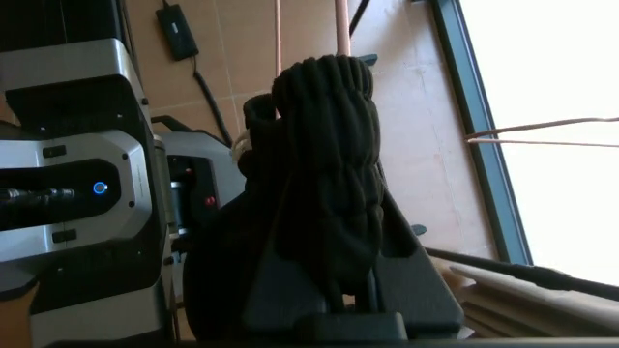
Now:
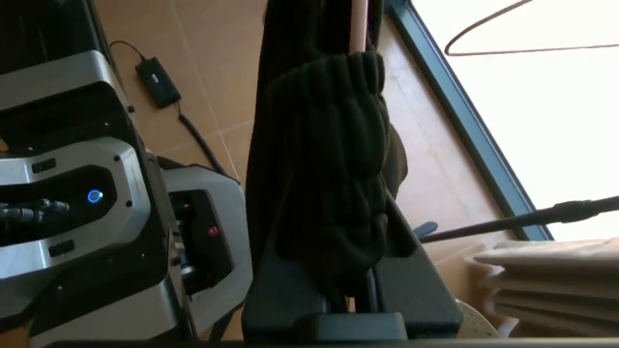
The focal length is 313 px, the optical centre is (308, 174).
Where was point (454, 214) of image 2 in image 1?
[446, 221]
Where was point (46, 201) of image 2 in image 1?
[54, 191]
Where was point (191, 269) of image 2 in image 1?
[183, 231]
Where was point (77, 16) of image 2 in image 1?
out of view
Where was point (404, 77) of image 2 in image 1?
[430, 74]
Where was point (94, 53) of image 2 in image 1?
[114, 42]
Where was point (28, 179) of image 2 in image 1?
[38, 163]
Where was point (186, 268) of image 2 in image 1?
[179, 230]
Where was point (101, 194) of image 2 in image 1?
[106, 187]
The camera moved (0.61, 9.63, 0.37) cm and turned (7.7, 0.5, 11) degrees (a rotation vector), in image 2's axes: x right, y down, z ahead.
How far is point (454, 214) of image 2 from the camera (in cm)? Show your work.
Same point in image 1: (446, 221)
Lens distortion: small
Corrected for the turn = (446, 221) rotated by (-7.7, -0.5, -11) degrees = (457, 237)
Parallax in y = 237 - 214 = 23 px
Pixels from centre = 237 - 174 = 63 px
Depth = (focal length * move down - pixels from centre * move ahead) / parallax = (313 * 9.63 - 63 * 0.37) / 23 = (3014.19 - 23.31) / 23 = 2990.88 / 23 = 130.0 cm
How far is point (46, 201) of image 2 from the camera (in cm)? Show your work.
Same point in image 1: (54, 191)
Lens distortion: small
Corrected for the turn = (54, 191) rotated by (-7.7, -0.5, -11) degrees = (55, 284)
Parallax in y = 284 - 201 = 83 px
Pixels from centre = 284 - 174 = 110 px
Depth = (focal length * move down - pixels from centre * move ahead) / parallax = (313 * 9.63 - 110 * 0.37) / 83 = (3014.19 - 40.7) / 83 = 2973.49 / 83 = 35.8 cm
